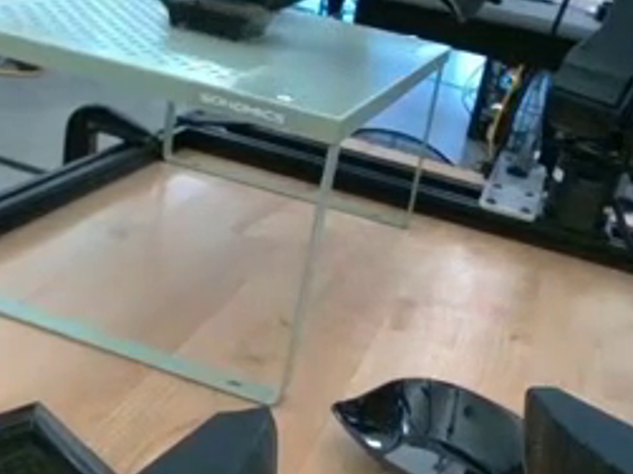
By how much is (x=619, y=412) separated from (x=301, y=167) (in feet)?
1.222

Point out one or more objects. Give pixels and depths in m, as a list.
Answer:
- stand (185,61): 0.405 m

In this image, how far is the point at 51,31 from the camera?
41.6 cm

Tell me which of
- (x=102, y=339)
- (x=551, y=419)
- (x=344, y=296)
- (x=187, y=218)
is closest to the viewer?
(x=551, y=419)

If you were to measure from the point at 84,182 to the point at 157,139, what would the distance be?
0.387ft

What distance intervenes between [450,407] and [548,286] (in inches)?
10.13

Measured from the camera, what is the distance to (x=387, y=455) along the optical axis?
36.6 centimetres

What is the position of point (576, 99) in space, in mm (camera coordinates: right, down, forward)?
(211, -111, 669)

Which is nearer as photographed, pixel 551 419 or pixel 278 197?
pixel 551 419

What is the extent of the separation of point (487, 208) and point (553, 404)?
0.626m

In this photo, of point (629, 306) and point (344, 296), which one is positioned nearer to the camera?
point (344, 296)

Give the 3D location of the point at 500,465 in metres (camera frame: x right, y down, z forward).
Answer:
(0.086, 0.107, 0.376)

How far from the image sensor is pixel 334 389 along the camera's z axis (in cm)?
43.9

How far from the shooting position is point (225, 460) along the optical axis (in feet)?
0.273

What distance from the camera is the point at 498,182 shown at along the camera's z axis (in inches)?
30.35

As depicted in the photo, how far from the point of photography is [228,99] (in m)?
0.370

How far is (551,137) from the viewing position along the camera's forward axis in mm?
713

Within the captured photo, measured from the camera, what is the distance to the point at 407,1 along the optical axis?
1.116 metres
